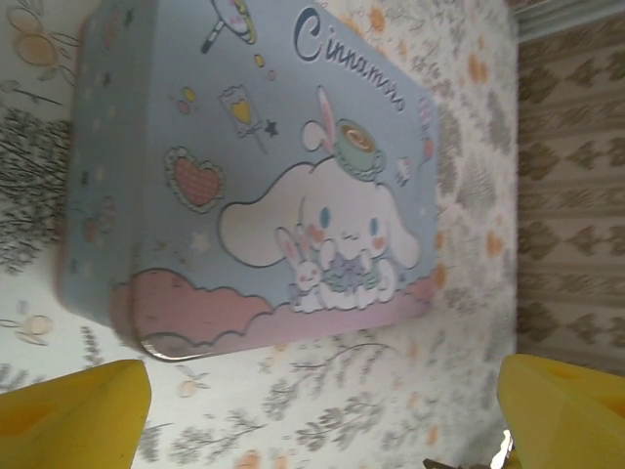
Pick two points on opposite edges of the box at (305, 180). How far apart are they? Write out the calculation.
True span ≈ 17.8 cm
Opposite edges: (68, 175), (434, 184)
Span in pixels = √((434 − 68)² + (184 − 175)²) = 366 px
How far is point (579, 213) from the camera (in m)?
0.623
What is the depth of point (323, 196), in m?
0.147
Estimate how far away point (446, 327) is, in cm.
41.9
